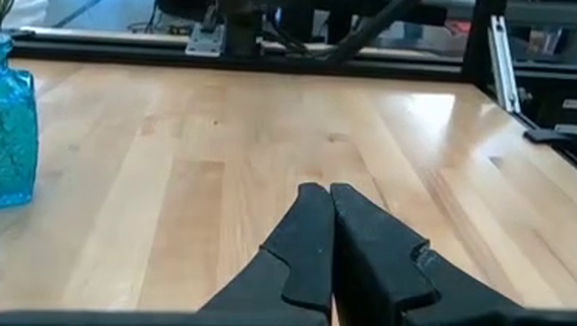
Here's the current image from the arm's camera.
From this vantage point, how far off is the spot at (48, 229)? Spell it out.
thirty-seven centimetres
From this vantage point, how far off is the spot at (442, 220)? Spell it out.
forty-three centimetres
From this vantage point, how far off is the spot at (53, 113)? Spell it out.
fifty-four centimetres
From this vantage point, how far off is the spot at (269, 119)? Spell it out.
fifty-eight centimetres
From this vantage point, how far off is the spot at (56, 291)? Spell it out.
thirty-two centimetres
From this vantage point, how far off is the spot at (222, 88)? Spell it out.
sixty-six centimetres
Where along the depth axis is the spot at (482, 17), counting from the camera? Spell it out.
seventy-five centimetres
The spot at (442, 220) is how far from the spot at (269, 119)? Spell it out.
twenty-four centimetres
